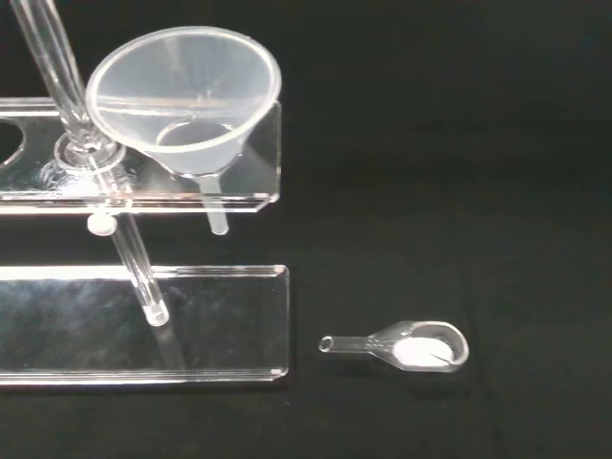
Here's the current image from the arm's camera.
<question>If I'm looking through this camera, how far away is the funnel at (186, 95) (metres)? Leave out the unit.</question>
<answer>0.316</answer>
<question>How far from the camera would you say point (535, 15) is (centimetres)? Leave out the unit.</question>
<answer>65.6</answer>
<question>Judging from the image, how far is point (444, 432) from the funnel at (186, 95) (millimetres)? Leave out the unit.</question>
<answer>277</answer>
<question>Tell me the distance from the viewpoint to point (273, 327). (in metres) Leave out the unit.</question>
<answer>0.448</answer>
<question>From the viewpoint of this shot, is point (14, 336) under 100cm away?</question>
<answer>Yes.</answer>
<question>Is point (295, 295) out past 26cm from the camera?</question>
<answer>Yes.</answer>
